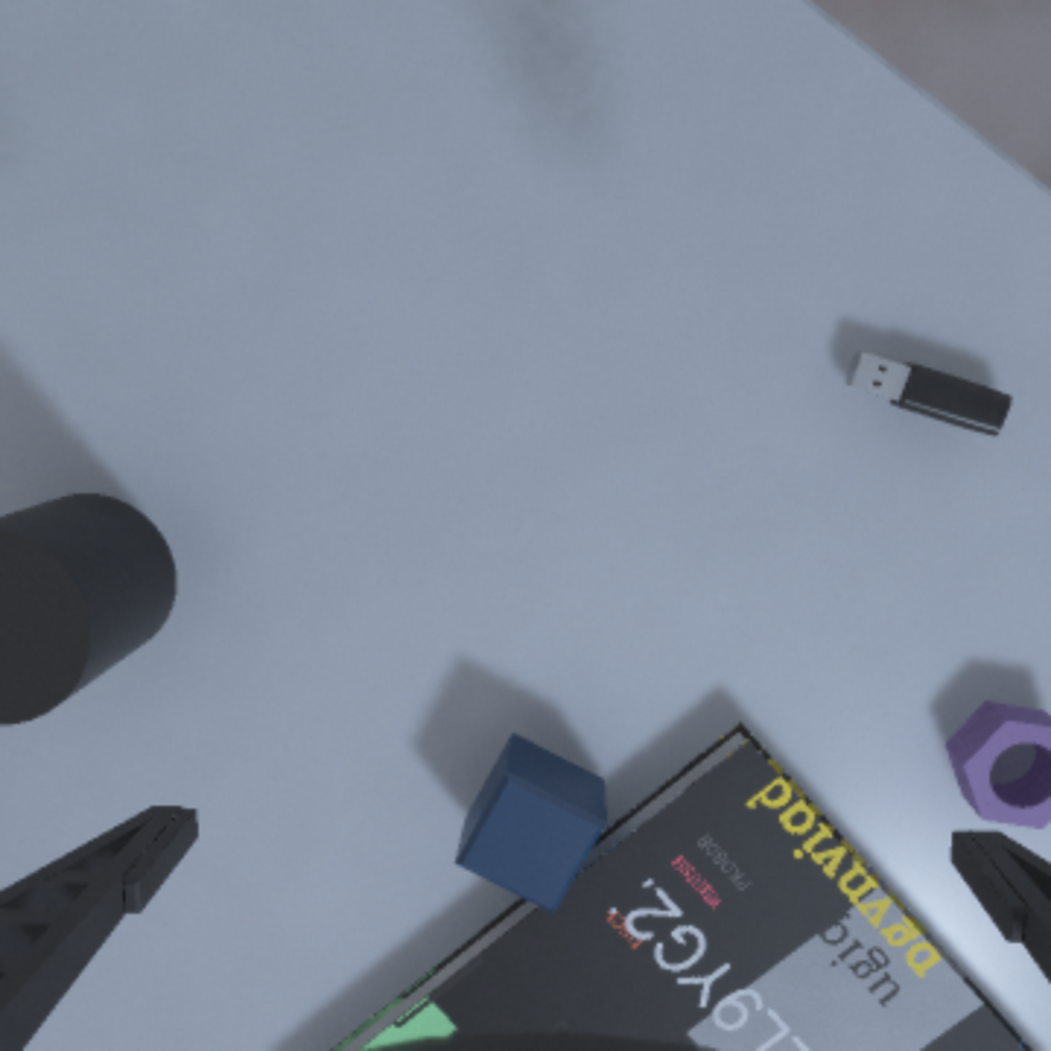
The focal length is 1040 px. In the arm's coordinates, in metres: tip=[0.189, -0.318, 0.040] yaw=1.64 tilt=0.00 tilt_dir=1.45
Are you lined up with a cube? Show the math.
Cube: at (532, 824)
Going straight down, the gripper lands at: (573, 616)
Error right in the image ≈ -0.009 m
Error up in the image ≈ -0.042 m
Image right, in the arm's axes = (cos(yaw), sin(yaw)) = (cos(1.64), sin(1.64)) = (-0.069, 0.998)
Image up, in the arm's axes = (-sin(yaw), cos(yaw)) = (-0.998, -0.069)
Move = error right × image right + error up × image up = -0.009 × (-0.069, 0.998) + (-0.042) × (-0.998, -0.069) = (0.043, -0.006) m
Goal = tip + move = (0.189, -0.318) + (0.043, -0.006) = (0.232, -0.324) m
Length of the move = √(0.043² + (-0.006)²) = 0.043 m
Lined up (within 0.02 m)? 0.043 ≥ 0.02, so no
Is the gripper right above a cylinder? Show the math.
Cylinder: at (30, 605)
Going straight down, the gripper lands at: (573, 616)
Error right in the image ≈ -0.111 m
Error up in the image ≈ 0.014 m
Image right, in the arm's axes = (cos(yaw), sin(yaw)) = (cos(1.64), sin(1.64)) = (-0.069, 0.998)
Image up, in the arm's axes = (-sin(yaw), cos(yaw)) = (-0.998, -0.069)
Move = error right × image right + error up × image up = -0.111 × (-0.069, 0.998) + 0.014 × (-0.998, -0.069) = (-0.006, -0.112) m
Goal = tip + move = (0.189, -0.318) + (-0.006, -0.112) = (0.183, -0.430) m
Length of the move = √((-0.006)² + (-0.112)²) = 0.112 m
Lined up (within 0.02 m)? 0.112 ≥ 0.02, so no
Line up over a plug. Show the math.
Plug: at (932, 392)
Going straight down, the gripper lands at: (573, 616)
Error right in the image ≈ 0.080 m
Error up in the image ≈ 0.058 m
Image right, in the arm's axes = (cos(yaw), sin(yaw)) = (cos(1.64), sin(1.64)) = (-0.069, 0.998)
Image up, in the arm's axes = (-sin(yaw), cos(yaw)) = (-0.998, -0.069)
Move = error right × image right + error up × image up = 0.080 × (-0.069, 0.998) + 0.058 × (-0.998, -0.069) = (-0.063, 0.076) m
Goal = tip + move = (0.189, -0.318) + (-0.063, 0.076) = (0.126, -0.242) m
Length of the move = √((-0.063)² + 0.076²) = 0.099 m
Lined up already (within 0.02 m)? 0.099 ≥ 0.02, so no
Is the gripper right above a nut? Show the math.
Nut: at (1029, 789)
Going straight down, the gripper lands at: (573, 616)
Error right in the image ≈ 0.114 m
Error up in the image ≈ -0.040 m
Image right, in the arm's axes = (cos(yaw), sin(yaw)) = (cos(1.64), sin(1.64)) = (-0.069, 0.998)
Image up, in the arm's axes = (-sin(yaw), cos(yaw)) = (-0.998, -0.069)
Move = error right × image right + error up × image up = 0.114 × (-0.069, 0.998) + (-0.040) × (-0.998, -0.069) = (0.032, 0.117) m
Goal = tip + move = (0.189, -0.318) + (0.032, 0.117) = (0.221, -0.201) m
Length of the move = √(0.032² + 0.117²) = 0.121 m
Lined up (within 0.02 m)? 0.121 ≥ 0.02, so no
